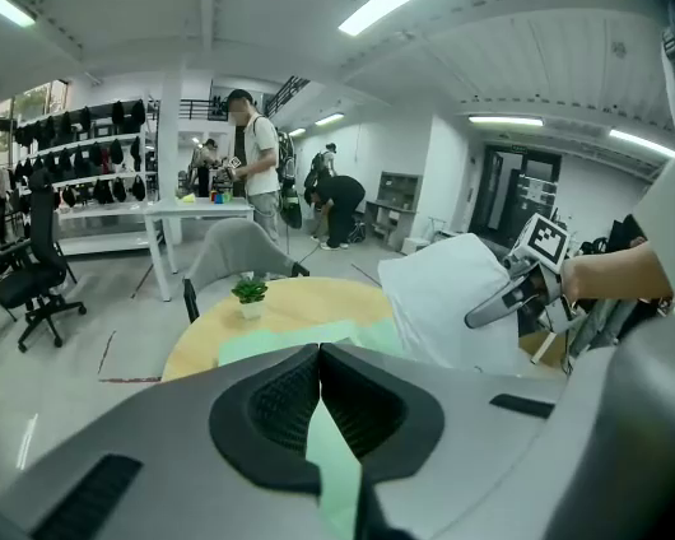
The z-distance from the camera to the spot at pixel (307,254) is 2.6 m.
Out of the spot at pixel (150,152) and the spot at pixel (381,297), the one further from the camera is the spot at pixel (150,152).
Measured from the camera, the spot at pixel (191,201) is 1.2 m away.
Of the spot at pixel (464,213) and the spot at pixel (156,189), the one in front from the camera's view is the spot at pixel (156,189).
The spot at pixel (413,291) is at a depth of 0.3 m.
